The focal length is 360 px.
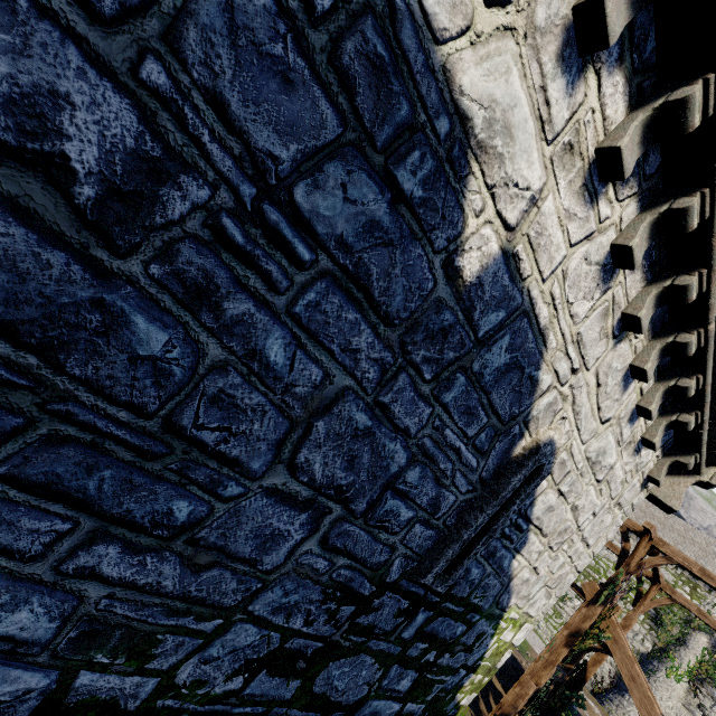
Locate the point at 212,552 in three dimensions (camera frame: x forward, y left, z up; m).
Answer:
(2.66, 1.08, -1.44)

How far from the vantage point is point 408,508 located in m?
3.62

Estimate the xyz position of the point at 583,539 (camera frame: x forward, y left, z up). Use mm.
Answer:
(6453, -4063, -3277)

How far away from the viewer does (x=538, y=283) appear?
10.8 feet

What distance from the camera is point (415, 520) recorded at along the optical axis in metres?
3.75

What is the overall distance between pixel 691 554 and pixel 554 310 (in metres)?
40.6

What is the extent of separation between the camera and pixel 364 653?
4.26 meters

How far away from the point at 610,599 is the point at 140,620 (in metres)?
13.5

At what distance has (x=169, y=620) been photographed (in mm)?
2705

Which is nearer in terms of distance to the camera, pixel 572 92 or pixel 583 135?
pixel 572 92

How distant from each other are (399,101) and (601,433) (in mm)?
5145

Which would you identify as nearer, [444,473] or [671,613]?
[444,473]

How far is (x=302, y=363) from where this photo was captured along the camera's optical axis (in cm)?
243

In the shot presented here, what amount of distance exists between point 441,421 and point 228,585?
2242mm

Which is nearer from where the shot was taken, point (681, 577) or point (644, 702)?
point (644, 702)

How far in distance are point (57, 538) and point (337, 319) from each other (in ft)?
6.94

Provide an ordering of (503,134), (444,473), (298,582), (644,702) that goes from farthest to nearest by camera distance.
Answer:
(644,702)
(444,473)
(298,582)
(503,134)

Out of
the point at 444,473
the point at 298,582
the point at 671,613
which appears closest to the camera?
the point at 298,582

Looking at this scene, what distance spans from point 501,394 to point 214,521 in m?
2.84

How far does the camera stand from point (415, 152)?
226cm

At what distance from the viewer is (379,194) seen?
7.38 feet

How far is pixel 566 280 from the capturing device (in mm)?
3459

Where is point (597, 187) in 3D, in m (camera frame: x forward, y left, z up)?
(3.18, -2.13, 1.52)
